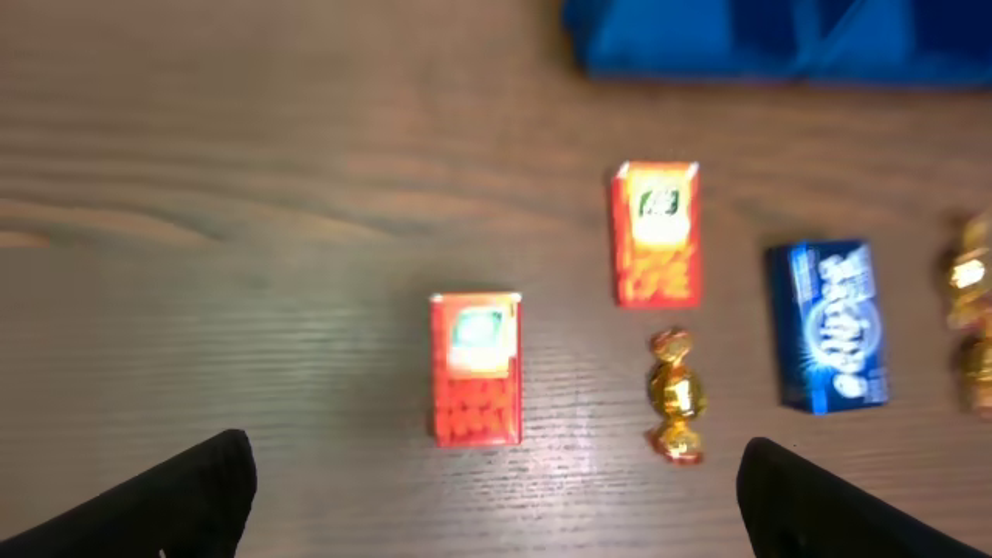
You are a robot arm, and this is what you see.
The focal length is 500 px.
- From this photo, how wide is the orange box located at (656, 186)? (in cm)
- Approximately 3.9 cm.
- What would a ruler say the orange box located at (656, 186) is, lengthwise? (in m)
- Approximately 0.066 m.
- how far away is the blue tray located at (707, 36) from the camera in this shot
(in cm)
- Approximately 23.0 cm.
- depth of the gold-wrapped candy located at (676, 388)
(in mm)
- Approximately 222 mm.
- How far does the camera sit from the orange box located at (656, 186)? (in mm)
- Approximately 227 mm.
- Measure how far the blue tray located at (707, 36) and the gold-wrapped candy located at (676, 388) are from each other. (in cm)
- Approximately 16.2 cm.
